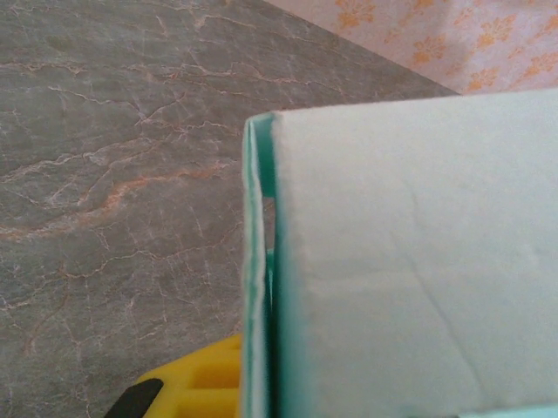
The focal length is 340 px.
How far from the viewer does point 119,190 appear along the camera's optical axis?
0.680 ft

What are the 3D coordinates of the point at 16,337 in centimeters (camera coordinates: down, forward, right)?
(5.8, 15.3, -11.7)

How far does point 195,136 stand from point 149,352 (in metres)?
0.15

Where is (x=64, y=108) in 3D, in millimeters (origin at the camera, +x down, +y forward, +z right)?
(-63, 212, -131)

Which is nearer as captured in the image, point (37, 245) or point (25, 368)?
point (25, 368)

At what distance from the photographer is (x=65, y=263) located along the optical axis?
0.576 feet

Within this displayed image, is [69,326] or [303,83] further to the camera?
[303,83]

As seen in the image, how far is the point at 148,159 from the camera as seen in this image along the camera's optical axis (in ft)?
0.74

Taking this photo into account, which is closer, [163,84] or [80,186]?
[80,186]

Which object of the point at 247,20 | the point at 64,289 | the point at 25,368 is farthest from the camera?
the point at 247,20

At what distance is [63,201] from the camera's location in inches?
7.42

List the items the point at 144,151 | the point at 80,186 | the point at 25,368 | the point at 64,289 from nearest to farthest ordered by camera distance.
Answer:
the point at 25,368, the point at 64,289, the point at 80,186, the point at 144,151

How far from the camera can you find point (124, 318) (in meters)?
0.18

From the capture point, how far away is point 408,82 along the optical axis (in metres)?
0.49

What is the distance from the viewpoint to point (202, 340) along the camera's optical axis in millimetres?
194

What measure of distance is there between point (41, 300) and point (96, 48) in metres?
0.18

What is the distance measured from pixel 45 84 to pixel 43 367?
0.17m

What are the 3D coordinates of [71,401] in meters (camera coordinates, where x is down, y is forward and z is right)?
(0.086, 0.153, -0.092)

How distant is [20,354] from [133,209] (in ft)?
0.29

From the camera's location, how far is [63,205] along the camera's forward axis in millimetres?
187

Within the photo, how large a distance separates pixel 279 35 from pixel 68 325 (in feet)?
1.12

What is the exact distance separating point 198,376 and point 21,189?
171 mm

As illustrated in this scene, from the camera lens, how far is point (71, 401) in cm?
15.3
